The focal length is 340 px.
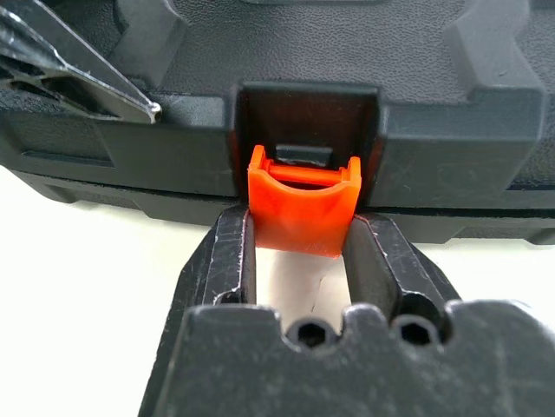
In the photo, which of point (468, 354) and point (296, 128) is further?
point (296, 128)

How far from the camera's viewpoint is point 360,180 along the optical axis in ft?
0.270

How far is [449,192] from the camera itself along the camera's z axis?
8.7cm

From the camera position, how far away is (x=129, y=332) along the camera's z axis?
11.4 cm

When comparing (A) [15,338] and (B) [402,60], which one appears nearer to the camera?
(B) [402,60]

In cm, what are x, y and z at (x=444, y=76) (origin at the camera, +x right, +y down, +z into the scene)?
(4.0, -3.1, 8.0)

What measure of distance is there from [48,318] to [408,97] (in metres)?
0.131

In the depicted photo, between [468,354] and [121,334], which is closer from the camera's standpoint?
[468,354]

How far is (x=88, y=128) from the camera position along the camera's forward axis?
0.297 ft

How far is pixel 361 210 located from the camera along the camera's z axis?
0.315 ft

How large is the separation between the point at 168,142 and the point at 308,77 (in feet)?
0.121

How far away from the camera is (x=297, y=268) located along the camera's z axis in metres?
0.125

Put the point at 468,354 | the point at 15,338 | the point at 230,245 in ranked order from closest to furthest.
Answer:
1. the point at 468,354
2. the point at 230,245
3. the point at 15,338

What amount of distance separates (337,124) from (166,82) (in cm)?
4.3

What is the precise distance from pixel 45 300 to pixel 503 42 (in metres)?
0.161

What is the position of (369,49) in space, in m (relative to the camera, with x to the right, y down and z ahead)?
(0.024, -0.039, 0.086)

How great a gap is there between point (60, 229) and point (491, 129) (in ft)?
0.486

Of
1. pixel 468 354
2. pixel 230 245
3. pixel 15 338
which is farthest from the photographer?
pixel 15 338

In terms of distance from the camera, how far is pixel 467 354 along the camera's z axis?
0.048 metres

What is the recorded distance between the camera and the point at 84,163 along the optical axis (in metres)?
0.104

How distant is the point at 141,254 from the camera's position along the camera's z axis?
0.421ft

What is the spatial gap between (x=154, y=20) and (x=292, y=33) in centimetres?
4.1

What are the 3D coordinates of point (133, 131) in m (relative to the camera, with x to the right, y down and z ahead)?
(-0.034, -0.018, 0.083)
